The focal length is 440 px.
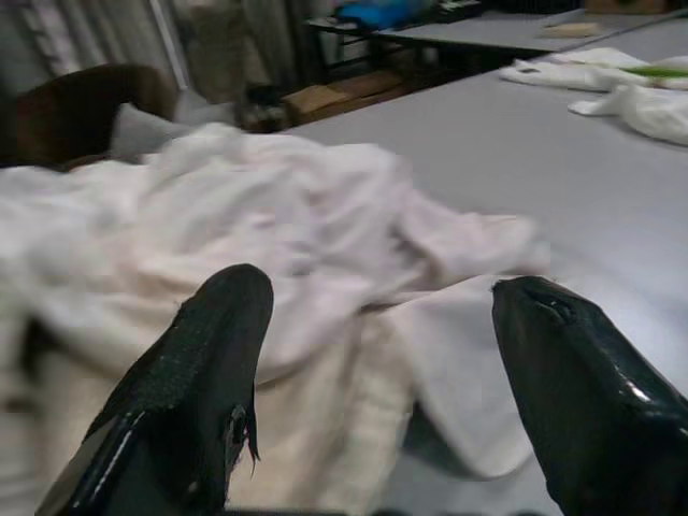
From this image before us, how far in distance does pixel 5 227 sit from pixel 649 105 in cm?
60.7

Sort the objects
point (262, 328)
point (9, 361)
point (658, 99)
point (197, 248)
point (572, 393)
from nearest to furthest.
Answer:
point (572, 393), point (262, 328), point (9, 361), point (197, 248), point (658, 99)

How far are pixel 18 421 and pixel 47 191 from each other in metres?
0.148

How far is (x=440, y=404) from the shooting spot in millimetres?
199

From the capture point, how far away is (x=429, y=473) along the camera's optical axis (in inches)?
8.40

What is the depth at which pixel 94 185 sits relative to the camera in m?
0.279

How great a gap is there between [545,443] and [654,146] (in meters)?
0.490

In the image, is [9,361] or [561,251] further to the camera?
[561,251]

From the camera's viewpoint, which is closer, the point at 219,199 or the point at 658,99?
the point at 219,199

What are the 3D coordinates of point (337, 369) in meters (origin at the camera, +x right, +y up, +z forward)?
(-0.005, -0.059, 0.231)

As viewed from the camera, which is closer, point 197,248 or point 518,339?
point 518,339

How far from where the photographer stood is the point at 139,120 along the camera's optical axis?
1052 millimetres

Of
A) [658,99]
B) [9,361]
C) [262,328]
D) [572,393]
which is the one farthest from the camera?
[658,99]

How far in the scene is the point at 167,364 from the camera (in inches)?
2.50

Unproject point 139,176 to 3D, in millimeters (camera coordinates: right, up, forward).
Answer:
(-137, 54, 286)

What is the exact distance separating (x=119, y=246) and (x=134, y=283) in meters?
0.026

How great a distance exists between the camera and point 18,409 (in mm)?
167

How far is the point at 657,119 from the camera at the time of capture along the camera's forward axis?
18.45 inches

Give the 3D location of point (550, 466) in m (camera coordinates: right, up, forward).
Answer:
(0.036, -0.037, 0.076)

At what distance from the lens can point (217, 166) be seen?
26.8 cm

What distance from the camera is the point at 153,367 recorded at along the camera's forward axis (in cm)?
6.3

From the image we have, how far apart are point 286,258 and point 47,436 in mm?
131

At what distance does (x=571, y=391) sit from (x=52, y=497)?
0.075 m
